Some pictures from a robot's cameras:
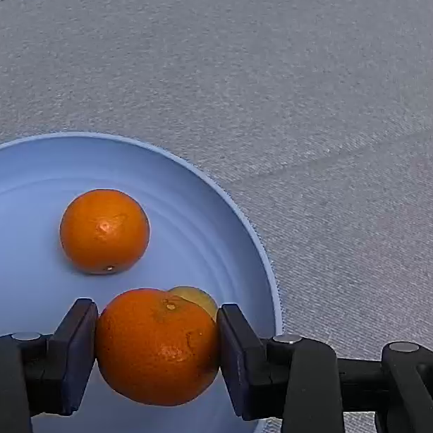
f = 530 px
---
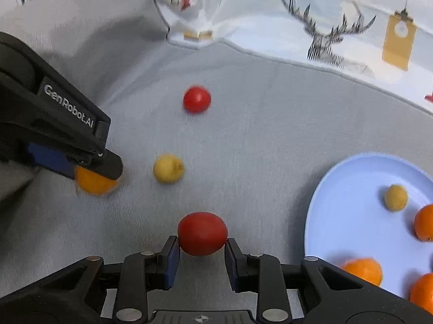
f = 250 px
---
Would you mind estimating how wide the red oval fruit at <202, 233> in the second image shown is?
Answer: Maybe 2.8cm.
